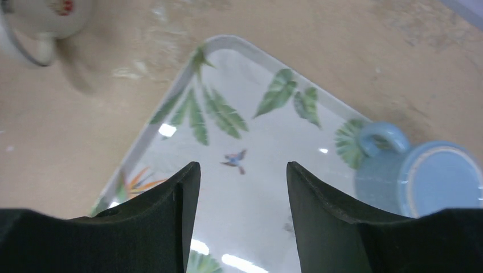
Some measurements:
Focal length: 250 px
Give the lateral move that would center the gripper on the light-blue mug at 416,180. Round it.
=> right: 17cm
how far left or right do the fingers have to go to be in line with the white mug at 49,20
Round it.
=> left: 20cm
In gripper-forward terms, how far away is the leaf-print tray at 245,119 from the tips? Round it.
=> ~13cm
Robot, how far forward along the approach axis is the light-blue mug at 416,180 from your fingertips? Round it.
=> ~4cm
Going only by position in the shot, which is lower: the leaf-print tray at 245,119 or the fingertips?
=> the fingertips
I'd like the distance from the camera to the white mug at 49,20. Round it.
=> ~25cm
